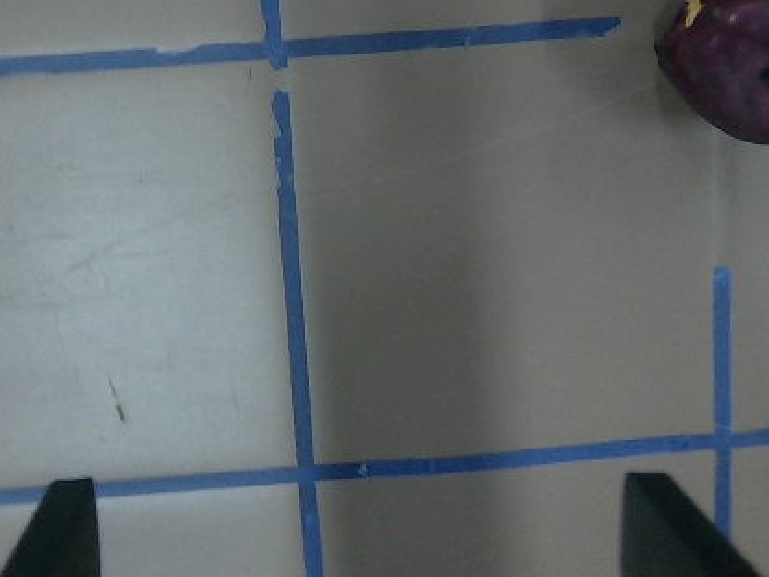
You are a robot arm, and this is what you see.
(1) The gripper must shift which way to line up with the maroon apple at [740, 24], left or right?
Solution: To grasp the maroon apple at [740, 24], the jaws have to slide right.
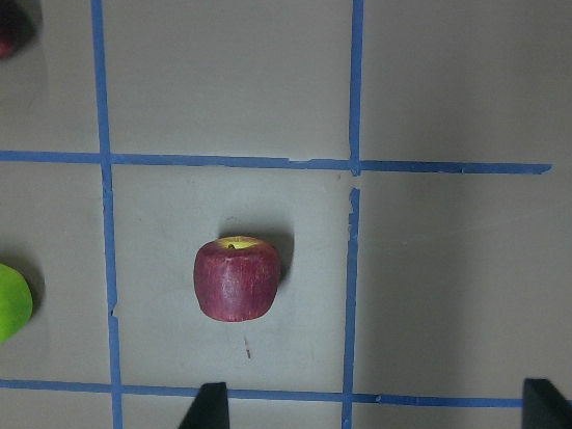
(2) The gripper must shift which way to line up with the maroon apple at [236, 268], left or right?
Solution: To grasp the maroon apple at [236, 268], the jaws have to slide left.
